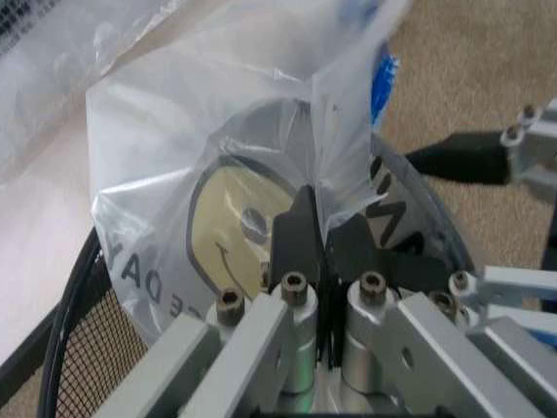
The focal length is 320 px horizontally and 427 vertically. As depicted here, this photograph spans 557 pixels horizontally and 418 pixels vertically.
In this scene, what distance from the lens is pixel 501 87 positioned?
43.9 centimetres

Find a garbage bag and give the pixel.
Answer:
(230, 213)

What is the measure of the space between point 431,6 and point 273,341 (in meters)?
0.558

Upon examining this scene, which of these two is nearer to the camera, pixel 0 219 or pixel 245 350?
pixel 245 350

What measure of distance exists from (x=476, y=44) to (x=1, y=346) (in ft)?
2.377

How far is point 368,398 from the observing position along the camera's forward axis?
98 mm

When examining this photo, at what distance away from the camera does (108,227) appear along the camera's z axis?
0.181 m

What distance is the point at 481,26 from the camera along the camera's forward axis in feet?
1.545

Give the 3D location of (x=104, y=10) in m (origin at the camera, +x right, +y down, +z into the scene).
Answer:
(-0.139, -0.119, 0.255)

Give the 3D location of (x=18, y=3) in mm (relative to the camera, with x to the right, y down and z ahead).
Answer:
(-177, -105, 218)

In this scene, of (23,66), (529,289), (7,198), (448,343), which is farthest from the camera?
(7,198)

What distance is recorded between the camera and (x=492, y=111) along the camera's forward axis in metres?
0.434

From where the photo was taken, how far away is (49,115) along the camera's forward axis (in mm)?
267

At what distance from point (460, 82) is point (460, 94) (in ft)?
0.050

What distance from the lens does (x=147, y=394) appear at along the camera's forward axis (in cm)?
6.4

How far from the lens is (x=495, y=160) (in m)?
0.173

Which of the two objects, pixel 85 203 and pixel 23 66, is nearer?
pixel 23 66

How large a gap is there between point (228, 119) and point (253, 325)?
0.369 feet
